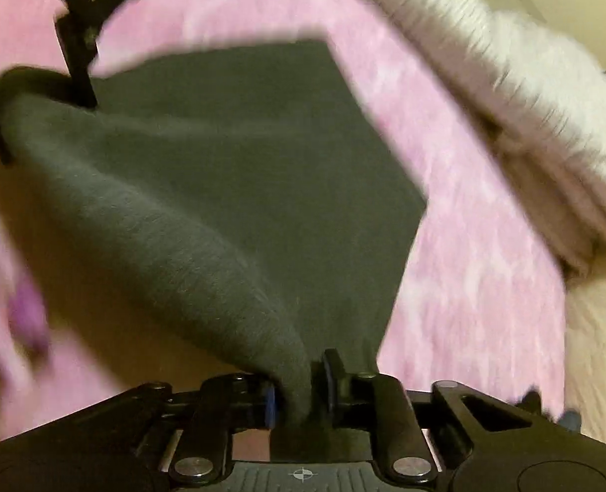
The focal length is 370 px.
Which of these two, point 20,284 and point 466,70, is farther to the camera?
point 466,70

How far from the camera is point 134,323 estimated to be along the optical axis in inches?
7.42

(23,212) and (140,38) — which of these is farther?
(140,38)

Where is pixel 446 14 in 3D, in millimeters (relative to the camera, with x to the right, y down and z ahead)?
(247, -412, 519)

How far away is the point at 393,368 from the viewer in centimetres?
31.3

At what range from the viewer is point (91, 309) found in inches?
7.07

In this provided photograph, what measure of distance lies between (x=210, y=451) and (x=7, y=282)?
0.17 metres

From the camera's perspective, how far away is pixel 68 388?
159 millimetres

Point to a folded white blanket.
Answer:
(566, 124)

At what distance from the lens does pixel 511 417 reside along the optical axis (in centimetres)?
6.6

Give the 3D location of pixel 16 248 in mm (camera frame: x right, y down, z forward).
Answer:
(-159, -2, 159)

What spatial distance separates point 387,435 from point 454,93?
708mm

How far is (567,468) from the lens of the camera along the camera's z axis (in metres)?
0.04

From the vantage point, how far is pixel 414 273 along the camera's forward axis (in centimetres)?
37.3

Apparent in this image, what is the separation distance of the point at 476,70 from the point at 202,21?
19.42 inches

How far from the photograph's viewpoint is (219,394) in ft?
0.28

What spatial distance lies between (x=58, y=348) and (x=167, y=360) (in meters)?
0.06

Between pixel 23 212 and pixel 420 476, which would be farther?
pixel 23 212
